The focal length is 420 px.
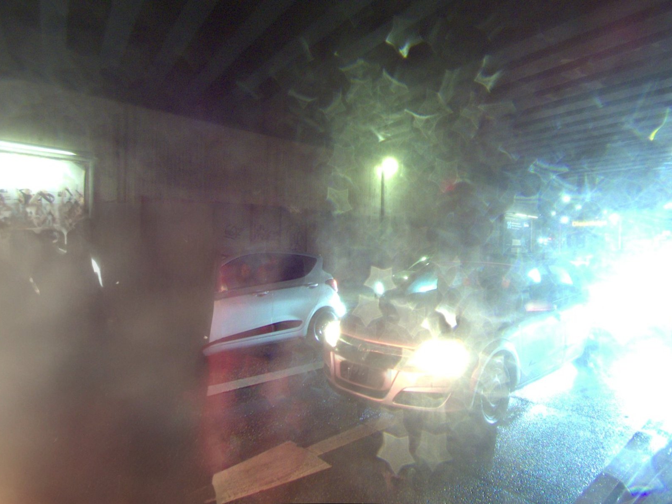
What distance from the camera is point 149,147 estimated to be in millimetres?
10559

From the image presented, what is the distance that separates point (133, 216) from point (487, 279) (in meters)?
8.67

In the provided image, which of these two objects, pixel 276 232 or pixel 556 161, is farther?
pixel 556 161

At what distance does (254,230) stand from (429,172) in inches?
372

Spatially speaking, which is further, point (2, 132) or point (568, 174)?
point (568, 174)

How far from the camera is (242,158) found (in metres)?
12.4

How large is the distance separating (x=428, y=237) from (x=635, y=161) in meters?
9.46

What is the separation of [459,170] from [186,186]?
48.2ft

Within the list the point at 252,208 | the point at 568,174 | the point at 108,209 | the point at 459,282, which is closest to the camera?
the point at 459,282

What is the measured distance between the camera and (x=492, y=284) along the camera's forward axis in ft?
19.9

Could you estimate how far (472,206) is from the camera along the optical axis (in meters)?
21.4

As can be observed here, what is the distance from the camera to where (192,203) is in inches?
447

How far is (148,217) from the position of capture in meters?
10.6

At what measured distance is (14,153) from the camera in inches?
340

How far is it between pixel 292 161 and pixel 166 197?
431 centimetres

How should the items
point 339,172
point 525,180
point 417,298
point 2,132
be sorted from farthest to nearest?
point 525,180
point 339,172
point 2,132
point 417,298

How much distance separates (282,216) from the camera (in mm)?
13312

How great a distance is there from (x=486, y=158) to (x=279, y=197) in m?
9.87

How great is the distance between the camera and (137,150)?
34.1 ft

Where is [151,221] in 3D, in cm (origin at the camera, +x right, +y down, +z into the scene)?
(-473, -74, 1065)

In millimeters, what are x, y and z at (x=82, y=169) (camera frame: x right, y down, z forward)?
(-5796, -1821, 9466)

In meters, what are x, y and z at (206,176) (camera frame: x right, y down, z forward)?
(-3.62, -2.02, 11.56)
